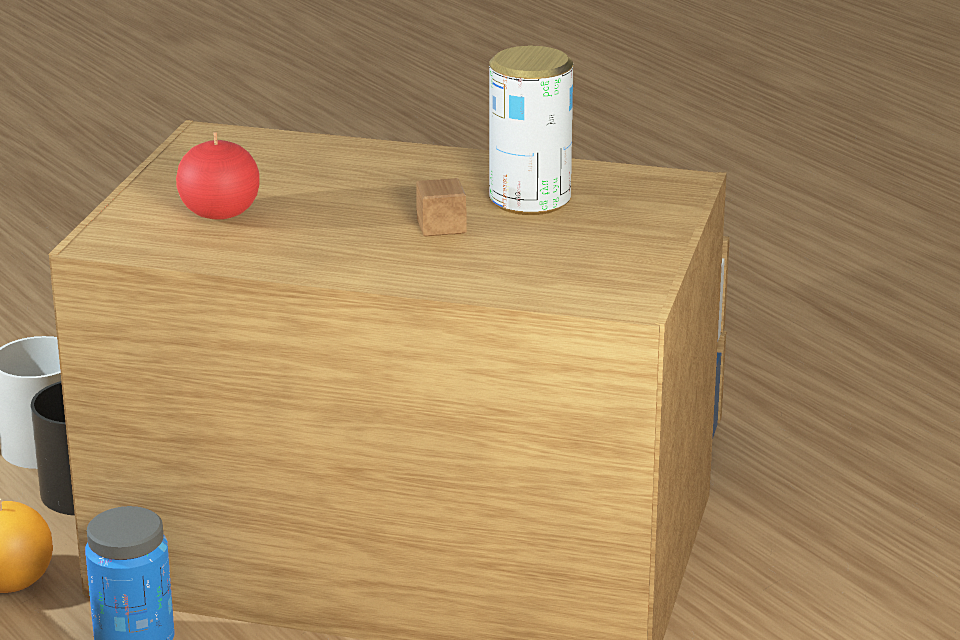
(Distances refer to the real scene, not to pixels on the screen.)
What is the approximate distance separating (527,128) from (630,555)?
1.119 ft

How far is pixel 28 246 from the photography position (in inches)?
96.19

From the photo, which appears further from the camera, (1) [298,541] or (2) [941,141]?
(2) [941,141]

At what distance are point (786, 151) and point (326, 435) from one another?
1149mm

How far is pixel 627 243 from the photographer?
1.70 meters

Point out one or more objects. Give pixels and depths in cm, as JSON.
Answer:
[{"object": "can", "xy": [530, 129], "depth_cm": 171.4}]

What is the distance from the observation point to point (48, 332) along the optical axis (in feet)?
7.40

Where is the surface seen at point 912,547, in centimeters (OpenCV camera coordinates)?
(37.3, 19.6, 189.0)

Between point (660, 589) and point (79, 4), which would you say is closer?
point (660, 589)

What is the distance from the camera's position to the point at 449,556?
1712mm

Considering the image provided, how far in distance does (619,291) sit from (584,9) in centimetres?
159.6

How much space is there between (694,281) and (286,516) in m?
0.37

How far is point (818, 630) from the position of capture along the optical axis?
1780 mm

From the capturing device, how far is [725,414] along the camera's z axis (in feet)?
6.89

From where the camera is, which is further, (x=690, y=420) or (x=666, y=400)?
(x=690, y=420)

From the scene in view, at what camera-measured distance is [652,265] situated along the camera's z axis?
5.471 ft

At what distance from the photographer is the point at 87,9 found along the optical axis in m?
3.17

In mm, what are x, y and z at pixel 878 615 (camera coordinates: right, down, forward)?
(327, 243, 1799)
